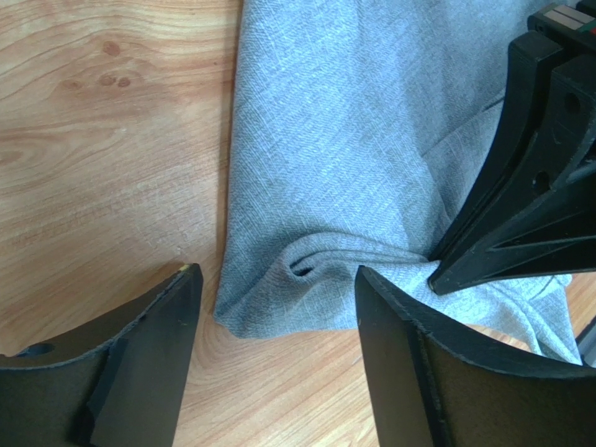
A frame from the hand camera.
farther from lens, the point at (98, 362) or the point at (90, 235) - The point at (90, 235)
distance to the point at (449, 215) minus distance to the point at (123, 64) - 9 centimeters
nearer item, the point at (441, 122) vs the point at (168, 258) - The point at (168, 258)
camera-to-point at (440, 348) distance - 8 centimeters
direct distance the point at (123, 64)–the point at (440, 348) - 13 centimeters
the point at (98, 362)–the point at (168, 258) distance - 8 centimeters
